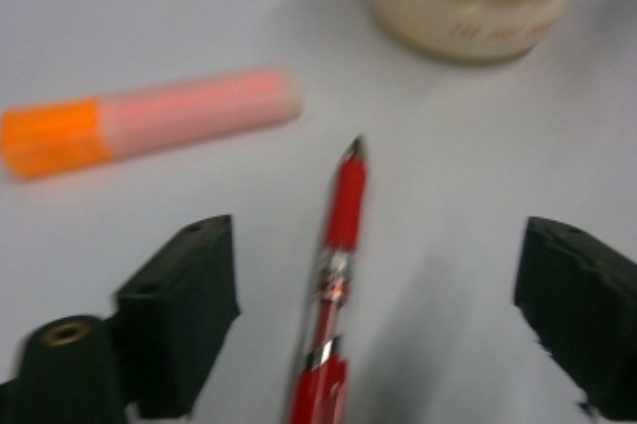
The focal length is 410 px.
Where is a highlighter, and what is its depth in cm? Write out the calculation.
Location: (67, 135)
Endpoints: (0, 146), (300, 98)
Size in the image = sqrt((300 - 0)**2 + (146 - 98)**2) = 304 px
Real size ~ 11.3 cm
Depth = focal length * real size / size in the image = 410 * 11.3 / 304 = 15.2 cm
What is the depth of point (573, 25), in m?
0.234
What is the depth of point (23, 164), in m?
0.152
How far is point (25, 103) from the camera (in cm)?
18.0
